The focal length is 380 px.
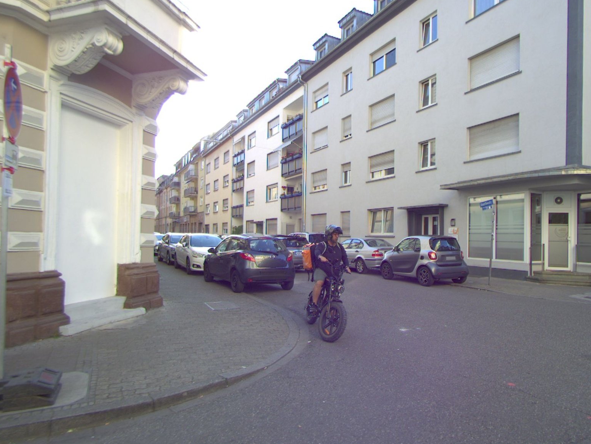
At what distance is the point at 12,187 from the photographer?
5.05 metres

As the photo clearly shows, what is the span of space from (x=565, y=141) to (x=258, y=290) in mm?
10388

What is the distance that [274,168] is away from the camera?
3192 cm

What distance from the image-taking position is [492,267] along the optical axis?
13.6 meters

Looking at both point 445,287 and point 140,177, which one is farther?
point 445,287

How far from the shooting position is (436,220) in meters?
16.7

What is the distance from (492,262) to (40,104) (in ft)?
45.6

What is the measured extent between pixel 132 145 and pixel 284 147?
80.7 ft

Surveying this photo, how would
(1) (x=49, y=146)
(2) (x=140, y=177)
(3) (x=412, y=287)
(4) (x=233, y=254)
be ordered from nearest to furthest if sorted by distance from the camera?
(1) (x=49, y=146) → (2) (x=140, y=177) → (4) (x=233, y=254) → (3) (x=412, y=287)

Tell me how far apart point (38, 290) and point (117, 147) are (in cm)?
283

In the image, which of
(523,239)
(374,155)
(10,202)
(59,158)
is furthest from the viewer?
(374,155)

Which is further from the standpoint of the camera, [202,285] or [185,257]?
[185,257]

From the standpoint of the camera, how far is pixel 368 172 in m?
20.8

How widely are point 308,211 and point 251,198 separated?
12579mm

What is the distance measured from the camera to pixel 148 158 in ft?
24.7

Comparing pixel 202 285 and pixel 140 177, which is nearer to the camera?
pixel 140 177

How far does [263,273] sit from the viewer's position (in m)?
9.62

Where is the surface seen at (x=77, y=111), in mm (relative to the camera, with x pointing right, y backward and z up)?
(-3548, -6315, 1728)

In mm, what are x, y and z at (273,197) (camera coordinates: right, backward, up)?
(-1847, -31992, 1978)

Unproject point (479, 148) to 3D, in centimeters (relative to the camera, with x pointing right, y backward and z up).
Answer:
(716, -1446, 276)

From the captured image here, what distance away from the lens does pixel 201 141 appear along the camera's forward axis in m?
56.2

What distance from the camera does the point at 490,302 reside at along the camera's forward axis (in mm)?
8006

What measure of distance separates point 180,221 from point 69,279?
65816 mm
